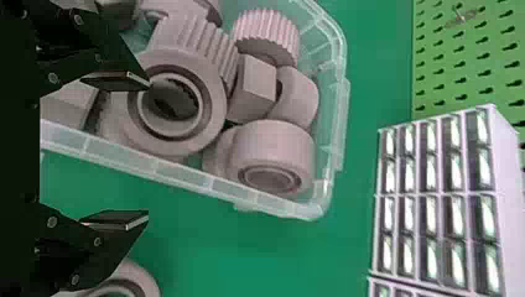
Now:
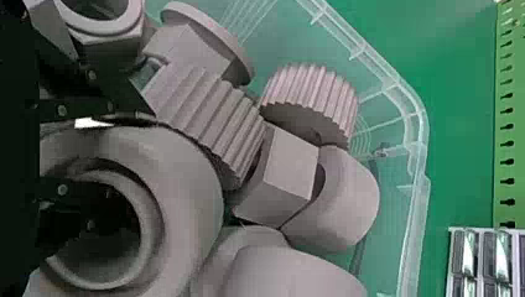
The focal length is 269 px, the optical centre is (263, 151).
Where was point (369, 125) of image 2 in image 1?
[309, 50]
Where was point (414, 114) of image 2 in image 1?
[336, 38]
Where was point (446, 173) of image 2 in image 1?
[375, 90]
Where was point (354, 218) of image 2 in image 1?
[304, 109]
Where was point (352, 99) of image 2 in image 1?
[294, 31]
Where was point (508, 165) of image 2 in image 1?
[420, 80]
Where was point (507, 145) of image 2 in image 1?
[420, 65]
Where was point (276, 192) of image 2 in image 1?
[252, 97]
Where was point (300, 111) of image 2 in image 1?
[260, 43]
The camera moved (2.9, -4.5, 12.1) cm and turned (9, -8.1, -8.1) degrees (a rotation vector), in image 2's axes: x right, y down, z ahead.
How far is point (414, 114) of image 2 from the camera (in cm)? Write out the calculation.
Same point in image 1: (336, 38)
Lens distortion: small
With the camera's turn undone = (336, 38) rotated by (-9, 8.1, 8.1) degrees = (387, 94)
Parallax in x = 387 − 414 = -27 px
Pixels from centre = 387 − 263 = 124 px
Depth = (focal length × move right − pixels from centre × move ahead) / parallax = (269 × 2.9 − 124 × 12.1) / (-27) = (780.1 − 1500.4) / (-27) = -720.3 / (-27) = 26.7 cm
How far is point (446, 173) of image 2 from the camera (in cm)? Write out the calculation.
Same point in image 1: (375, 90)
Lens distortion: small
With the camera's turn undone = (375, 90) rotated by (-9, 8.1, 8.1) degrees = (425, 150)
Parallax in y = 150 − 173 = -23 px
Pixels from centre = 150 − 151 = -1 px
Depth = (focal length × move down − pixels from centre × move ahead) / parallax = (269 × (-4.5) − (-1) × 12.1) / (-23) = (-1210.5 − (-12.1)) / (-23) = -1198.4 / (-23) = 52.1 cm
